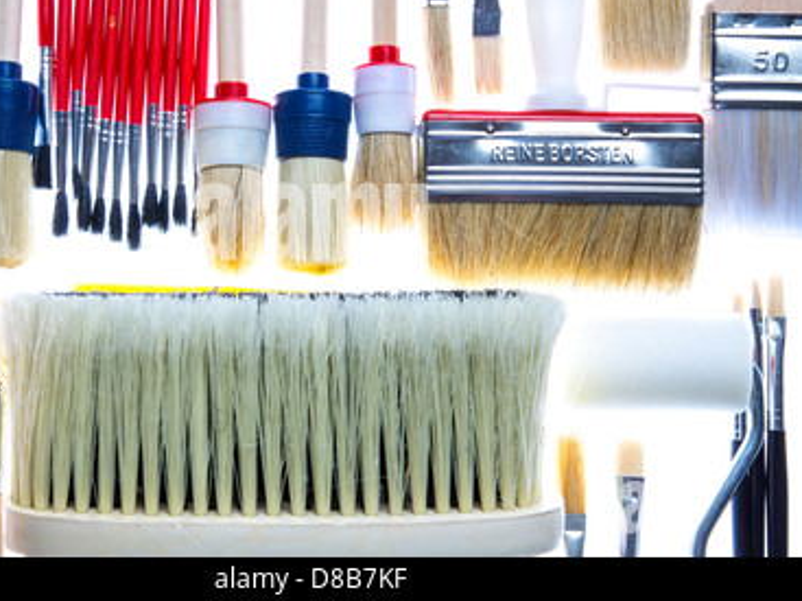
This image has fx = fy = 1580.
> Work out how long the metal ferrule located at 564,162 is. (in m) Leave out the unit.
0.111
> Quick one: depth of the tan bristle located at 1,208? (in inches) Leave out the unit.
24.6
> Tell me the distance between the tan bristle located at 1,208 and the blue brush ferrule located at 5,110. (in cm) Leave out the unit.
4.0
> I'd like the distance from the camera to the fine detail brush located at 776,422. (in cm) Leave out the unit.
62.7
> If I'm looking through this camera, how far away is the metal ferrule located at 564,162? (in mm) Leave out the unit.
630
